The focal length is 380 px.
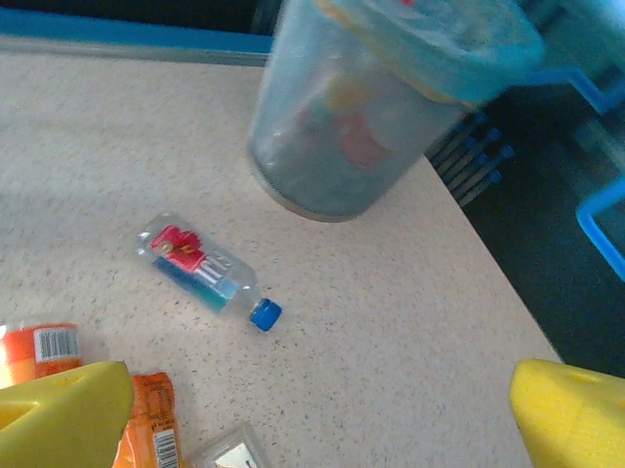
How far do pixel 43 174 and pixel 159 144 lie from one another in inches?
5.32

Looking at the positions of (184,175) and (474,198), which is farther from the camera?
(474,198)

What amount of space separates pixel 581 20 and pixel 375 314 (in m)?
0.464

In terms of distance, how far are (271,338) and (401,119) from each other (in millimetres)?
266

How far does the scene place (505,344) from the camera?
21.82 inches

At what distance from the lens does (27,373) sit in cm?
27.2

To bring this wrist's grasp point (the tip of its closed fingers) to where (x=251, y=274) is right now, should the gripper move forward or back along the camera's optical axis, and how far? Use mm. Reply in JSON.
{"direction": "forward", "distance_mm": 309}

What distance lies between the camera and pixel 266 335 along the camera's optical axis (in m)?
0.419

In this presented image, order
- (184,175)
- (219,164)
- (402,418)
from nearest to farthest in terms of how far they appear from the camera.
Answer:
(402,418) → (184,175) → (219,164)

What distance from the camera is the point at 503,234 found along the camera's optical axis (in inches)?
24.67

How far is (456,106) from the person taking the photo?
0.359 metres

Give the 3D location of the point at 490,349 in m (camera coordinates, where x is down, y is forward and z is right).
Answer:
(0.159, 0.538, 0.251)

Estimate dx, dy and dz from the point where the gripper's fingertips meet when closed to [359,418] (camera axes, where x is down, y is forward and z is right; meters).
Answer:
(0.162, 0.320, 0.048)

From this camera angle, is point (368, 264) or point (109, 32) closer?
point (368, 264)

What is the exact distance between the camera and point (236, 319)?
1.362 ft

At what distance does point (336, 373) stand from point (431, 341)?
0.150m

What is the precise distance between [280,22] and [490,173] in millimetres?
413

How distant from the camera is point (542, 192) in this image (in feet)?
1.857

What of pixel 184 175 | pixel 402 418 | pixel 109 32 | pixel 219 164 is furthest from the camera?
pixel 109 32

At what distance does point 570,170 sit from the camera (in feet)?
1.738

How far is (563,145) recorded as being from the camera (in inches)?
20.91

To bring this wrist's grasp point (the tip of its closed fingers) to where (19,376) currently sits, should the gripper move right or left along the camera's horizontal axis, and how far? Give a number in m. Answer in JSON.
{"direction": "left", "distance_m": 0.212}

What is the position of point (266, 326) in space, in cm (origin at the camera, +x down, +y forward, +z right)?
(9.0, 38.8, -4.9)

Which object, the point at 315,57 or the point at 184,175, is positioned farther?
the point at 184,175

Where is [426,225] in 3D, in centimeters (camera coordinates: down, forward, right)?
(-2.0, 62.0, 18.2)

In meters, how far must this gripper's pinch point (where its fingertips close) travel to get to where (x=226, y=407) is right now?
0.314

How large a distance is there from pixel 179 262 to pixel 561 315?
0.554 m
